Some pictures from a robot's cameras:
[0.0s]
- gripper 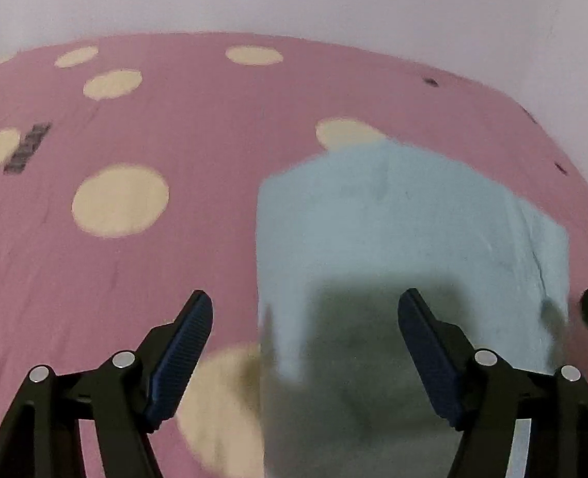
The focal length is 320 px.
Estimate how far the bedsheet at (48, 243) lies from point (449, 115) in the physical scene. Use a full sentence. Between point (449, 115) and the bedsheet at (48, 243), the distance is 61.2 cm.
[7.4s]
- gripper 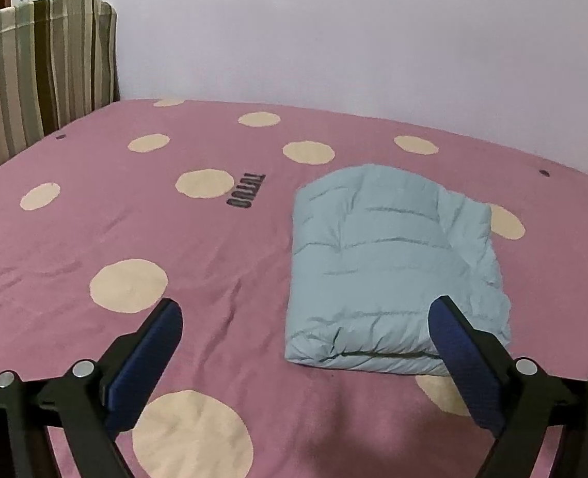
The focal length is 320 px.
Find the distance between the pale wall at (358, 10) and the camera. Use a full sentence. From the lens, the pale wall at (358, 10) is about 69.2 cm away.
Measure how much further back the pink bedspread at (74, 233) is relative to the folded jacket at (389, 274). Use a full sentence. The range offset of the pink bedspread at (74, 233) beyond the folded jacket at (389, 274) is 11.4 cm.
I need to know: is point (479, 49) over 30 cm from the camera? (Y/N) Y
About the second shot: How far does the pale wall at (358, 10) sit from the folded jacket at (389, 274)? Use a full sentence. A string stretched from the folded jacket at (389, 274) to the pale wall at (358, 10) would measure 75.8 cm.
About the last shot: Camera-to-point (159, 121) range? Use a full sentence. The distance from the camera to point (159, 121) comes out to 81.7 cm.
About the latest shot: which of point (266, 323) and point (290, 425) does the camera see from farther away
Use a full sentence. Of the pair point (266, 323) and point (290, 425), the one farther out is point (266, 323).
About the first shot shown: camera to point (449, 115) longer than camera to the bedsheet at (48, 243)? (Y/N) Y
